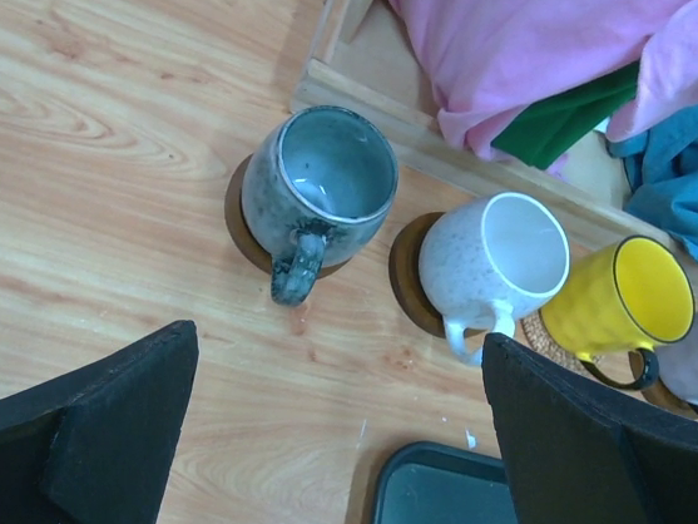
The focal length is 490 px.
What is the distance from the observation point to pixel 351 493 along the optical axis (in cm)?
32.9

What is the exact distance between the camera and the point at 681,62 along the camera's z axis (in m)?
0.222

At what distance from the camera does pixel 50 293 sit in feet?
0.973

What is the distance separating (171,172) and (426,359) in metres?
0.240

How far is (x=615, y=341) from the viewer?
382 millimetres

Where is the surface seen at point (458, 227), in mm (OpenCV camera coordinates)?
(75, -24, 342)

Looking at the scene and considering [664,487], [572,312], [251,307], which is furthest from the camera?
[572,312]

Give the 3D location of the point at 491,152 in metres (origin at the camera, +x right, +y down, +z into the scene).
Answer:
(0.111, -0.085, 0.386)

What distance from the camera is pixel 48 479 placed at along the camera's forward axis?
74 mm

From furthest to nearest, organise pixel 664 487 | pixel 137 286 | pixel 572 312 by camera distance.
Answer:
pixel 572 312, pixel 137 286, pixel 664 487

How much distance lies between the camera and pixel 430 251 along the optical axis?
36.0 centimetres

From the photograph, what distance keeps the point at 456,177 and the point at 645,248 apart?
0.165 metres

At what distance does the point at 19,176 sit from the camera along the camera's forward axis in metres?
0.312

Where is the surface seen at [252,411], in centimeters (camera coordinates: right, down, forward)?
(-6.4, 10.0, 32.1)

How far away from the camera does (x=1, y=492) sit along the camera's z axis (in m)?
0.064

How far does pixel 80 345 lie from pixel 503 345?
264mm

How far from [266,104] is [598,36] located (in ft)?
0.813

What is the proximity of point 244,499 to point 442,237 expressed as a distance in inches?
8.64

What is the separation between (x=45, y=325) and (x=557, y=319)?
38.3 cm

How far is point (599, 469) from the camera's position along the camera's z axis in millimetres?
80

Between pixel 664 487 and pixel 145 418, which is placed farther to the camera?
pixel 145 418

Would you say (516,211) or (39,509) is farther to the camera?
(516,211)

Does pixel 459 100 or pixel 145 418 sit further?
pixel 459 100
